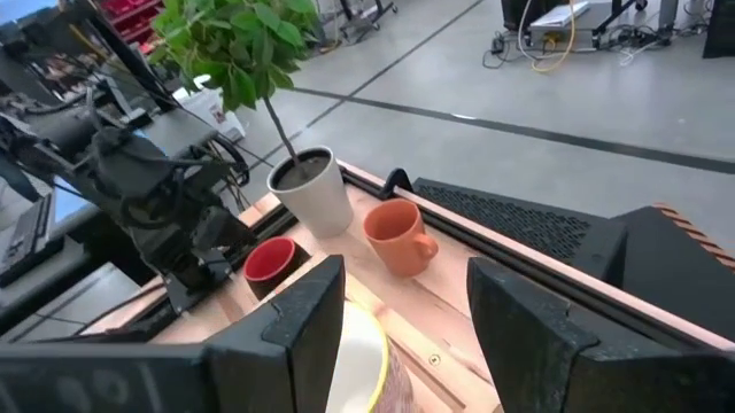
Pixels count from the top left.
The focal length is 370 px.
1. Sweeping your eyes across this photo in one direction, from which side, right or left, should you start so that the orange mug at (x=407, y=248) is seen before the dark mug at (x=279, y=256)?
right
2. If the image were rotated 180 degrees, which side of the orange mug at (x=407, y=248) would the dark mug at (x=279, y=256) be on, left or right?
right
